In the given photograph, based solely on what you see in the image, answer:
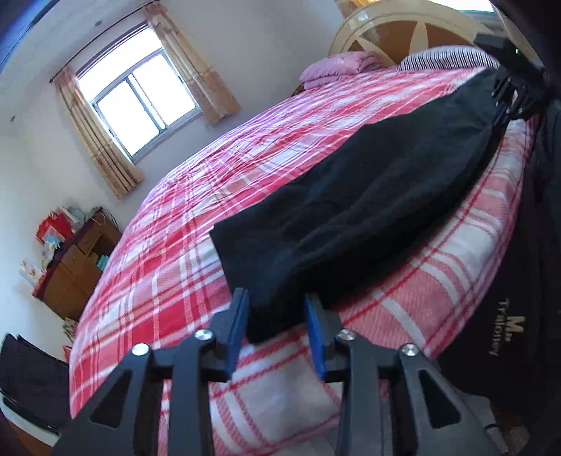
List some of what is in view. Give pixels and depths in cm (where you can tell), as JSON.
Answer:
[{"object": "curtained window", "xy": [143, 105]}, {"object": "wooden dresser", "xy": [75, 270]}, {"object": "wide bed", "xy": [168, 267], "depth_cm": 21.8}]

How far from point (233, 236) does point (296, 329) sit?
0.313 feet

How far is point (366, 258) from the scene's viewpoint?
0.397 ft

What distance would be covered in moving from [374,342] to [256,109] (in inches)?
95.65

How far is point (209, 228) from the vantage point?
253mm

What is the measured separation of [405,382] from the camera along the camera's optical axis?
0.048 m

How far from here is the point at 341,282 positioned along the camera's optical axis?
12.1 centimetres

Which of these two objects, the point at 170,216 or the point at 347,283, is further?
the point at 170,216

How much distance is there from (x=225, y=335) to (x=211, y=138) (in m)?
2.322

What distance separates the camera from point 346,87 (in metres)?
0.763

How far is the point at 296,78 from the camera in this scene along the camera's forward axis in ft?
6.483

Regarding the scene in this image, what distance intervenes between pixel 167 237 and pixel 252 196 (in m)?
0.152

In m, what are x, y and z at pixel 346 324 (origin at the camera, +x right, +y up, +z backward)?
(0.042, -0.048, -0.111)

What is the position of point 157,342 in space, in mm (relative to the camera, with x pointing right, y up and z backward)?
(-95, -84, -142)

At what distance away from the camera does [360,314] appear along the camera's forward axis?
11.3cm

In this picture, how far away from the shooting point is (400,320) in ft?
0.331

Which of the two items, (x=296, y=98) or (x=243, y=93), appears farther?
(x=243, y=93)

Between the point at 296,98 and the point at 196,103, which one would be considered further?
the point at 196,103
